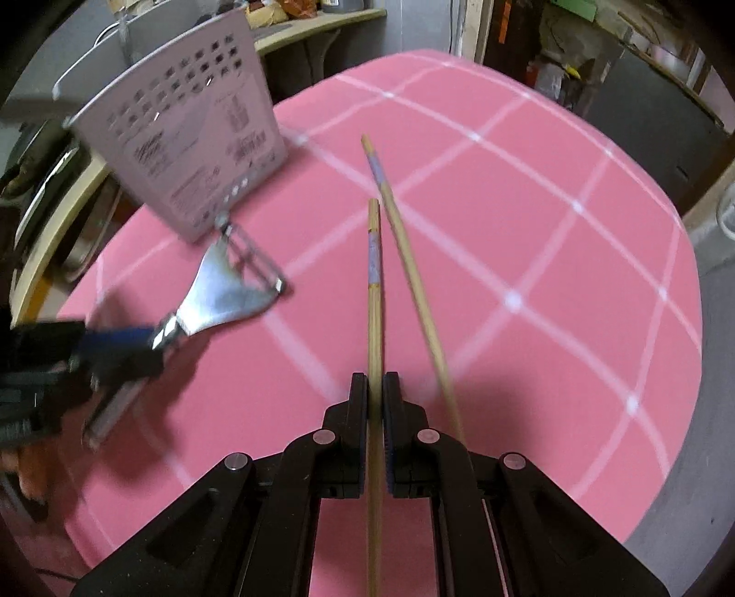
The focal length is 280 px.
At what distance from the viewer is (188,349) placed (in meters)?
0.143

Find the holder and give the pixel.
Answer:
[192,147]

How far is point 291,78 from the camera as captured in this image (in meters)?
0.607
